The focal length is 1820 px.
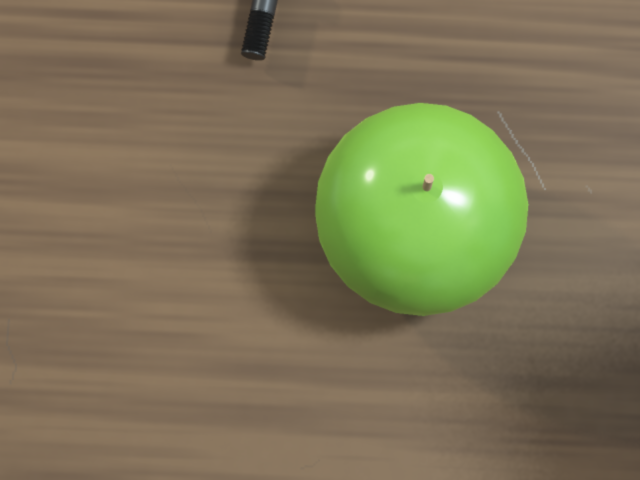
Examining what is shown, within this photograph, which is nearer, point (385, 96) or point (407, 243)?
point (407, 243)

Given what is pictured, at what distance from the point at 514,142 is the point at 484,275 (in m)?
0.066

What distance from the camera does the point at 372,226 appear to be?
0.502 meters

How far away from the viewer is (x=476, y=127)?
0.513 m

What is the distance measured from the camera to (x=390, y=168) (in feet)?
1.646

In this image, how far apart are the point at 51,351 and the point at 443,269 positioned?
126 millimetres

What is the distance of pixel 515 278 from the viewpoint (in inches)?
21.72

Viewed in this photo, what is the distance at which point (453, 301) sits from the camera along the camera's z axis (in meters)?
0.514

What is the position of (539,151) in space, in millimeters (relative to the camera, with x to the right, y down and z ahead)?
(68, -27, 560)

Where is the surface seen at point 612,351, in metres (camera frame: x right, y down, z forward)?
(0.088, 0.034, 0.547)

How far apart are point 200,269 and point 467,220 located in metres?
0.094

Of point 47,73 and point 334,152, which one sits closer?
point 334,152

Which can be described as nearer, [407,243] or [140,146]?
[407,243]

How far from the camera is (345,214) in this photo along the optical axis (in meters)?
0.506

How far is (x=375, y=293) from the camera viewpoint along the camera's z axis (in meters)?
0.514

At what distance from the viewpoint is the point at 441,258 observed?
50.1 centimetres

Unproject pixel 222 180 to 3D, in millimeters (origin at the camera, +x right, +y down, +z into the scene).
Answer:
(-30, -18, 558)

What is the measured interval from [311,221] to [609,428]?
4.30 inches

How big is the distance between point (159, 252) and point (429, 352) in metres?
0.087

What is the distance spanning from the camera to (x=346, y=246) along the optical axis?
509mm

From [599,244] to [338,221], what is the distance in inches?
3.64
